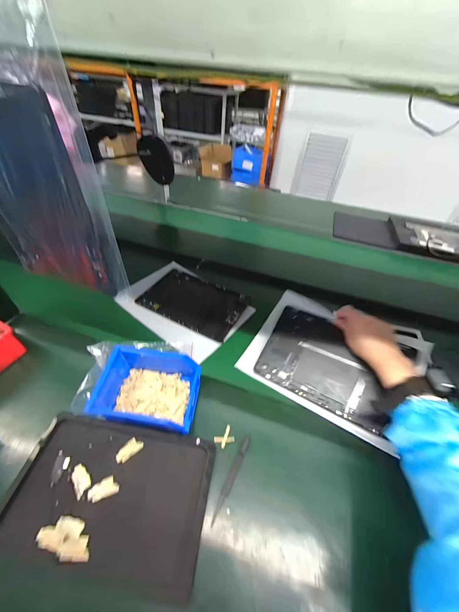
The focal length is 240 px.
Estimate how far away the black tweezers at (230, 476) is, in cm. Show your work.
Edges: (248, 437), (211, 527)
True span parallel to the image plane: about 13.9 cm
Span in the image = sqrt((248 - 211)^2 + (527 - 437)^2) = 97 px
Distance = focal length * true span / span in the image = 240 * 13.9 / 97 = 34.4 cm
